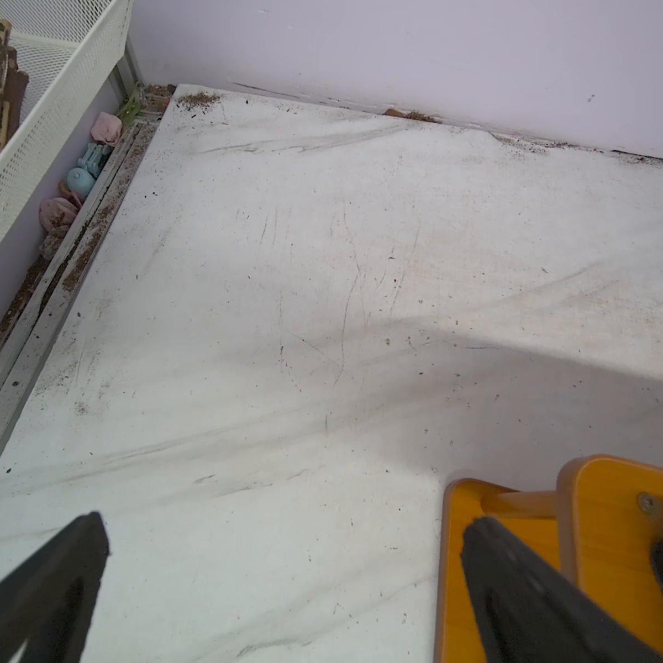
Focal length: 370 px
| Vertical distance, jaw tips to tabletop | 21 cm |
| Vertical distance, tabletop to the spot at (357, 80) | 3 cm |
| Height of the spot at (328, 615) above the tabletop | 0 cm |
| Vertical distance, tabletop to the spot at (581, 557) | 14 cm |
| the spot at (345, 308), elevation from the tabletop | 0 cm |
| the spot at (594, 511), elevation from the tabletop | 15 cm |
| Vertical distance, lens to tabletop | 31 cm |
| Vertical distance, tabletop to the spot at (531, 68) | 7 cm |
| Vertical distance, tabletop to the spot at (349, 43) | 7 cm |
